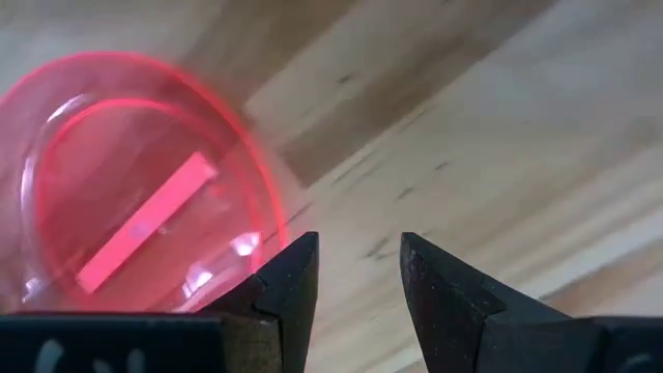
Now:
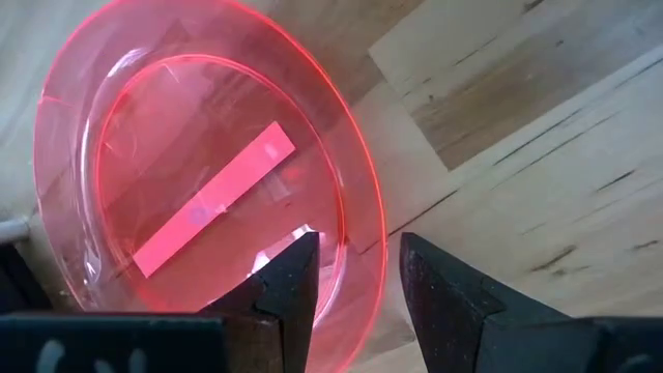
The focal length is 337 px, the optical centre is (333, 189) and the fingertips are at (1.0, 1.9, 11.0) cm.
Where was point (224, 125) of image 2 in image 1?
[151, 156]
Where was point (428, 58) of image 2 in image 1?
[284, 112]
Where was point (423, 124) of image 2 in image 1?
[285, 158]
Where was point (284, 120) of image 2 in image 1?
[203, 150]
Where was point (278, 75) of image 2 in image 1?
[191, 114]
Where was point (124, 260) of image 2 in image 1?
[70, 276]
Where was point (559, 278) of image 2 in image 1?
[380, 261]
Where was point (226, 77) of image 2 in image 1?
[148, 116]
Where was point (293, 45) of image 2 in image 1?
[198, 93]
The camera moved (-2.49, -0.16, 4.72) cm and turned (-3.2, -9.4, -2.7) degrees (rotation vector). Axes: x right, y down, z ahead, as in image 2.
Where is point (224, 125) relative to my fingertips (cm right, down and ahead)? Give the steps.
Match in image 1: (151, 156)
Lens distortion: small
With the camera's turn undone = (151, 156) rotated by (3.2, 9.4, 2.7) degrees = (218, 133)
Disparity in y = 133 - 125 = 8 px, too small to triangulate
Depth ≈ 12.4 cm
Right of the camera = (x - centre x) × depth / focal length = (224 - 333) × 12.4 / 337 = -4.0 cm
Down from the camera = (y - centre y) × depth / focal length = (125 - 189) × 12.4 / 337 = -2.4 cm
Offset = (right, down, depth) - fingertips = (-4.0, -2.4, 12.4) - (1.0, 1.9, 11.0) = (-5.0, -4.3, 1.4) cm
Would the fingertips close on that exact spot? no
